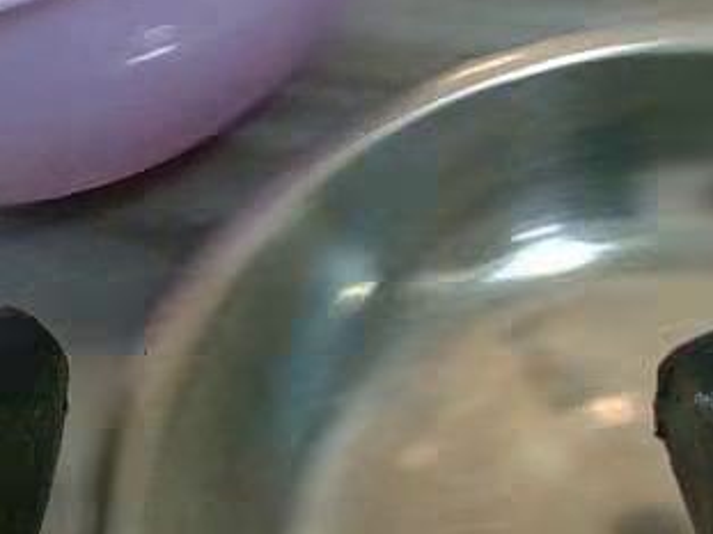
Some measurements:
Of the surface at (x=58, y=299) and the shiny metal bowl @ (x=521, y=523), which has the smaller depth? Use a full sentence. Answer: Of the surface at (x=58, y=299) and the shiny metal bowl @ (x=521, y=523), the one in front from the camera's view is the shiny metal bowl @ (x=521, y=523).
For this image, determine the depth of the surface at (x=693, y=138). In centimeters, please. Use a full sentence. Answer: The estimated depth of the surface at (x=693, y=138) from the camera is 13 cm.
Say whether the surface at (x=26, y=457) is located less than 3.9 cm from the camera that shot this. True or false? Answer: false
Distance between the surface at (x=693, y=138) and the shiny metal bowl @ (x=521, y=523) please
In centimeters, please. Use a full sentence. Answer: As the crow flies, the surface at (x=693, y=138) to the shiny metal bowl @ (x=521, y=523) is 6 cm.
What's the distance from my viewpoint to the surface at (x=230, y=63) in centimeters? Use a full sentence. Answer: From the viewpoint of this photo, the surface at (x=230, y=63) is 13 cm away.
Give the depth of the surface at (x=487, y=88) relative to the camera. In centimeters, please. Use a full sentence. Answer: The surface at (x=487, y=88) sits 12 cm from the camera.
